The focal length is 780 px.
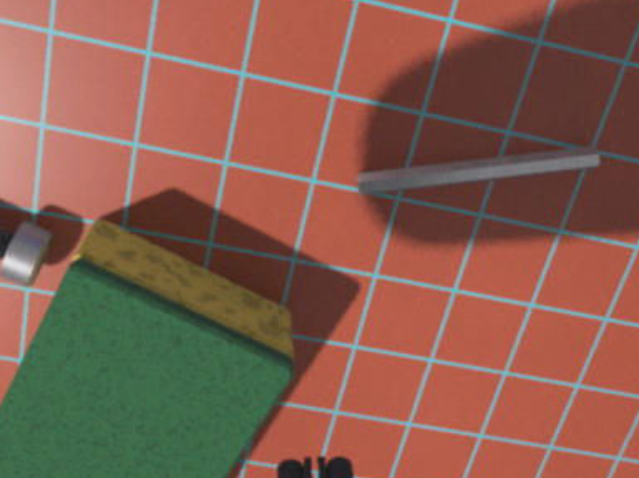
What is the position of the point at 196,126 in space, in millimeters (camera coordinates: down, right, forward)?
(-27, -30, 193)

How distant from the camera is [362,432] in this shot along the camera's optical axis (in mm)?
231

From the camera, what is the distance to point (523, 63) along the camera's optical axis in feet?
0.631

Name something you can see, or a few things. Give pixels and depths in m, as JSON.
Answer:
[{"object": "sponge", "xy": [121, 419], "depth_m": 0.187}]

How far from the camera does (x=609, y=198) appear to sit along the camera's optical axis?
0.207 metres

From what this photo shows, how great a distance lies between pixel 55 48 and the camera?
18.4 centimetres

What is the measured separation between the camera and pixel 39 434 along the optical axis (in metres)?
0.187

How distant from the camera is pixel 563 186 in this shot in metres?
0.205

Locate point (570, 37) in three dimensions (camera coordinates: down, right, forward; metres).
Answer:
(-0.048, 0.060, 0.191)

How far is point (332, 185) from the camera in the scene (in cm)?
20.1

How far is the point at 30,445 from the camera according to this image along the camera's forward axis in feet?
0.617
